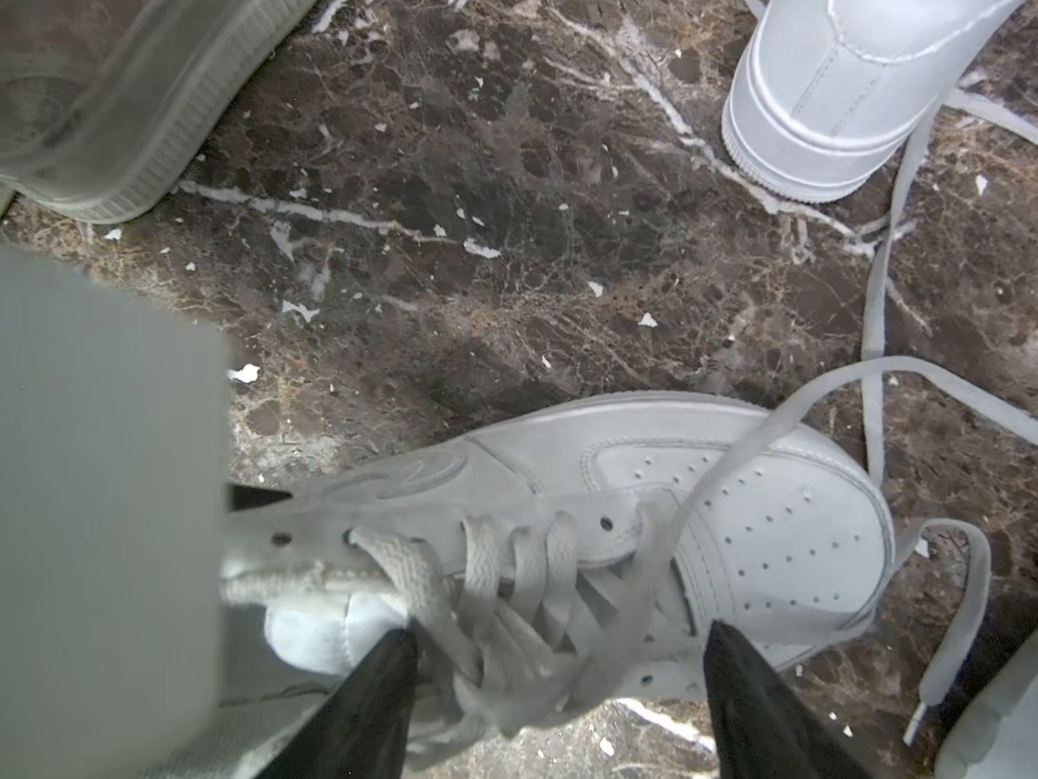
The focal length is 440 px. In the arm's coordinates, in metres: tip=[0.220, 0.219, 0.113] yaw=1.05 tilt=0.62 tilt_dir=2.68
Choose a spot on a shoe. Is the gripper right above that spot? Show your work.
Shoe: pixel (87, 93)
Spot straight below the gripper: (558, 636)
Offset right in the picture ≈ -0.199 m
Offset up in the picture ≈ 0.178 m
Picture right, in the arm's axes = (cos(yaw), sin(yaw)) = (cos(1.05), sin(1.05)) = (0.498, 0.867)
Picture up, in the arm's axes = (-sin(yaw), cos(yaw)) = (-0.867, 0.498)
Move = offset right × picture right + offset up × picture up = -0.199 × (0.498, 0.867) + 0.178 × (-0.867, 0.498) = (-0.253, -0.084) m
Goal = tip + move = (0.220, 0.219) + (-0.253, -0.084) = (-0.033, 0.135) m
Length of the move = √((-0.253)² + (-0.084)²) = 0.267 m
Lined up (within 0.02 m)? 0.267 ≥ 0.02, so no
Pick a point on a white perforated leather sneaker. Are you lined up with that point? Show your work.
White perforated leather sneaker: pixel (848, 69)
Spot straight below the gripper: (558, 636)
Offset right in the picture ≈ 0.089 m
Offset up in the picture ≈ 0.155 m
Picture right, in the arm's axes = (cos(yaw), sin(yaw)) = (cos(1.05), sin(1.05)) = (0.498, 0.867)
Picture up, in the arm's axes = (-sin(yaw), cos(yaw)) = (-0.867, 0.498)
Move = offset right × picture right + offset up × picture up = 0.089 × (0.498, 0.867) + 0.155 × (-0.867, 0.498) = (-0.090, 0.154) m
Goal = tip + move = (0.220, 0.219) + (-0.090, 0.154) = (0.130, 0.373) m
Length of the move = √((-0.090)² + 0.154²) = 0.178 m
Lined up (within 0.02 m)? 0.178 ≥ 0.02, so no
